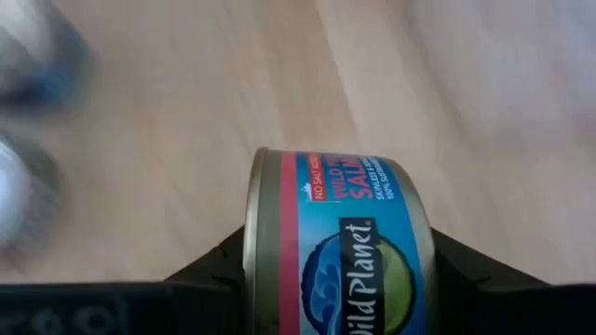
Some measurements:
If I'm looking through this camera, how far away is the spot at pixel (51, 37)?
About 0.186 m
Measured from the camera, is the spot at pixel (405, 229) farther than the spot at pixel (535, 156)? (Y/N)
N
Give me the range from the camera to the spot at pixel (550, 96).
About 0.204 m
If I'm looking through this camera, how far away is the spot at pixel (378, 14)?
About 0.227 m
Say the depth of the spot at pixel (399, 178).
About 0.080 m
